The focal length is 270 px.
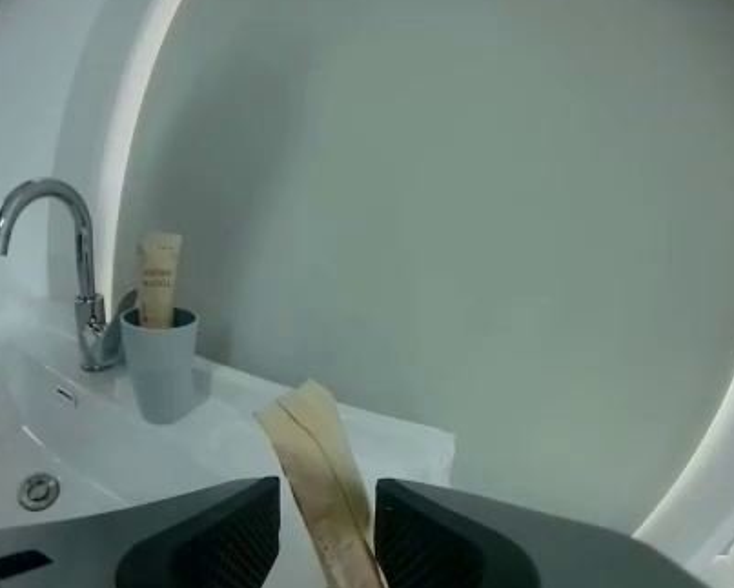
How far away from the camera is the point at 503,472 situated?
1.417 feet

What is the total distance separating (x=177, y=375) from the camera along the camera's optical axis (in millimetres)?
250

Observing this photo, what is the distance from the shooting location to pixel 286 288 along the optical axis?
1.426ft

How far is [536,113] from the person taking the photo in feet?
1.157

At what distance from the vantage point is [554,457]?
419 millimetres

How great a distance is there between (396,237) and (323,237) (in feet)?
0.357

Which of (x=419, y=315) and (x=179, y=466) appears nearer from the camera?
(x=179, y=466)

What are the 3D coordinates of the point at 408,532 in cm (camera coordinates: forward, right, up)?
(6.2, 1.4, -6.8)

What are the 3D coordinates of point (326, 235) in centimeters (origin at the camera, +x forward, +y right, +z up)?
(41.5, -6.0, 8.9)

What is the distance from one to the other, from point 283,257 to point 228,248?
10.3 centimetres

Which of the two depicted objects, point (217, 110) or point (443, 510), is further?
point (217, 110)

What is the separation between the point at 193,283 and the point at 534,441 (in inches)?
27.21

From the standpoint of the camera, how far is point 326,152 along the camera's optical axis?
1.301ft

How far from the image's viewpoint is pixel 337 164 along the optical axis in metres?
0.398

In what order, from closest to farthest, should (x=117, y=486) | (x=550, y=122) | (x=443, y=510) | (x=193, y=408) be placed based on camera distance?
(x=443, y=510)
(x=117, y=486)
(x=193, y=408)
(x=550, y=122)

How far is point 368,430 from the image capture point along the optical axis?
31.5 cm

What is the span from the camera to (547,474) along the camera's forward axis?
423 millimetres

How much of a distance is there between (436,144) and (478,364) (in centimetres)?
33.5

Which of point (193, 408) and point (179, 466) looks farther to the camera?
point (193, 408)

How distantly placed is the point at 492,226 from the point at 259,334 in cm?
40.9

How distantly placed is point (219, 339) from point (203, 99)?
17.51 inches

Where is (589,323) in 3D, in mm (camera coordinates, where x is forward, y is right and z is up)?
(386, 360, -35)

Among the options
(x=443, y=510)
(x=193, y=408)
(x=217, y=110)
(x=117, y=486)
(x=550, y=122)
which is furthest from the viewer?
(x=217, y=110)
